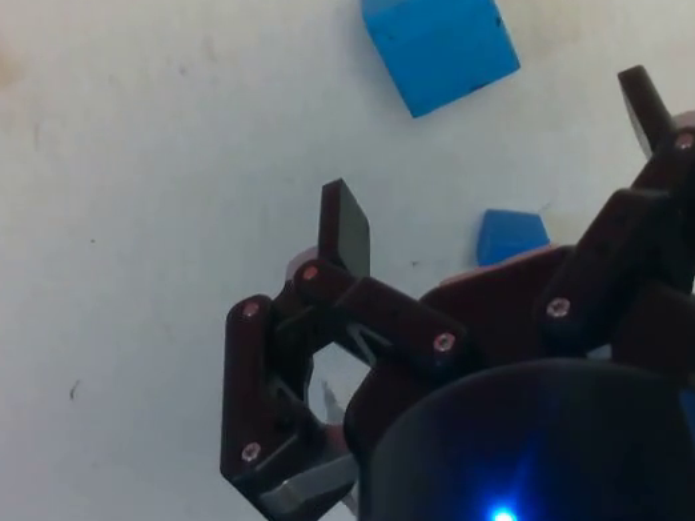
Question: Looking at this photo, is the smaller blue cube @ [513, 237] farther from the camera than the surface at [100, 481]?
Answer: Nope

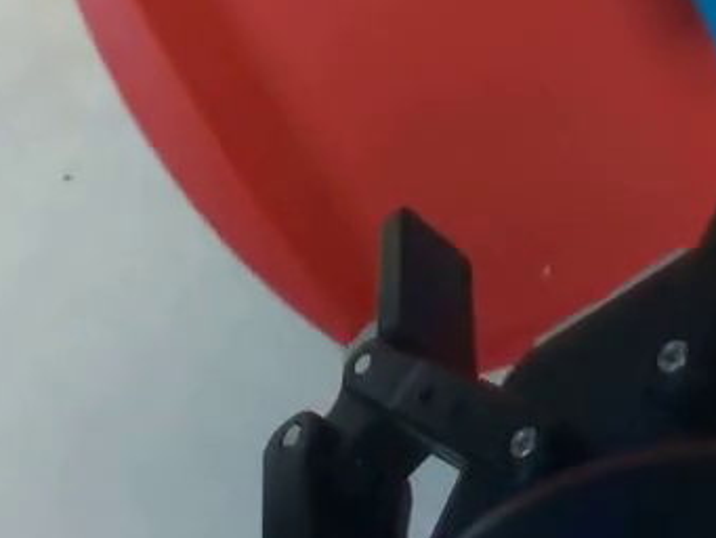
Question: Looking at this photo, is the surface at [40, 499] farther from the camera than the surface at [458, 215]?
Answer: Yep

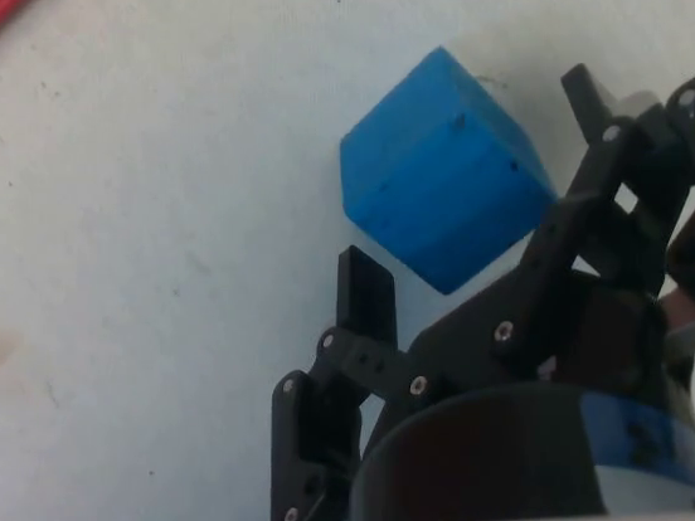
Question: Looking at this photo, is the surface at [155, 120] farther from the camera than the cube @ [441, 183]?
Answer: Yep

